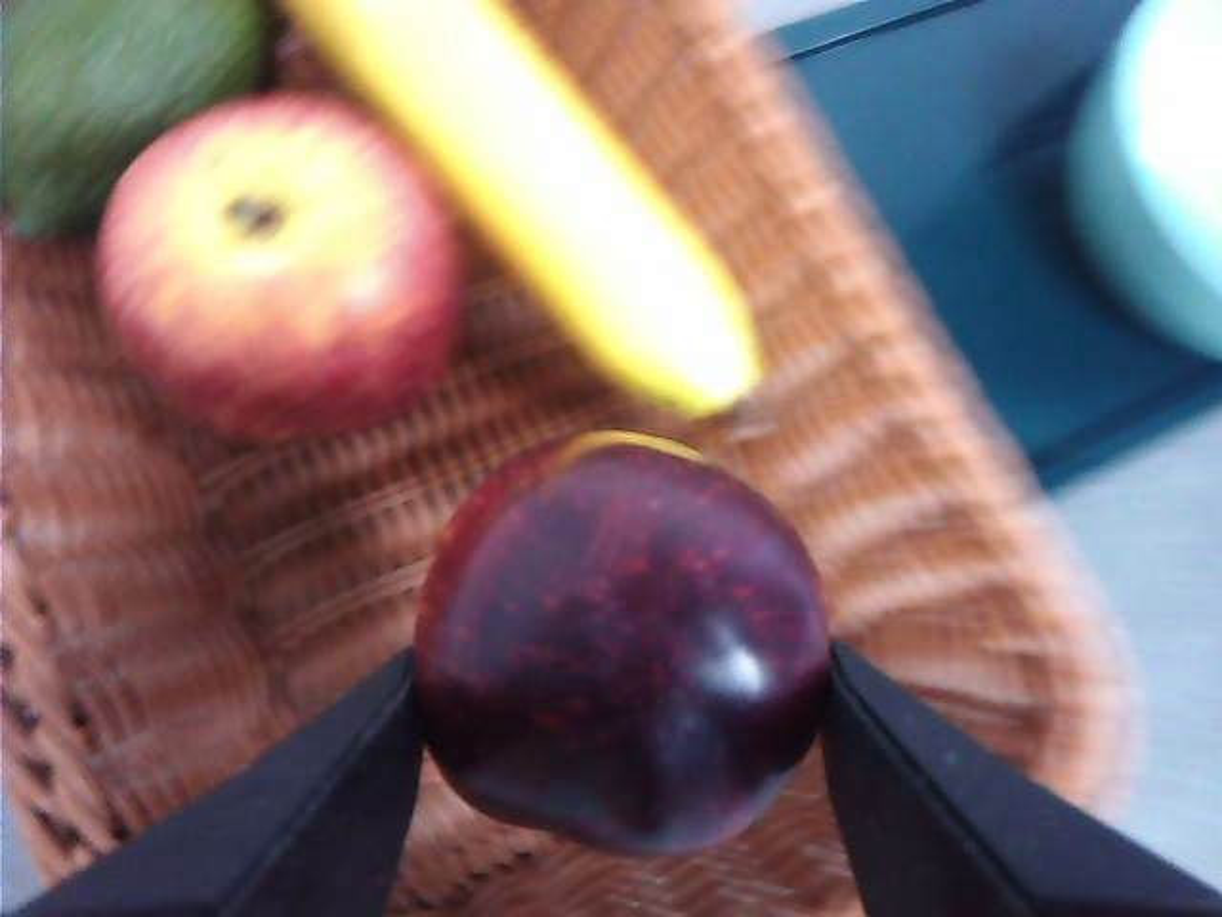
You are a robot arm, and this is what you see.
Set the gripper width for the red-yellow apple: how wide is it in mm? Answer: approx. 67 mm
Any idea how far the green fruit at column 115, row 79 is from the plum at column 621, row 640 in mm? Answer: approx. 171 mm
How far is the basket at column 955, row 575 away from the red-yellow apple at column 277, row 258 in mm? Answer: approx. 153 mm
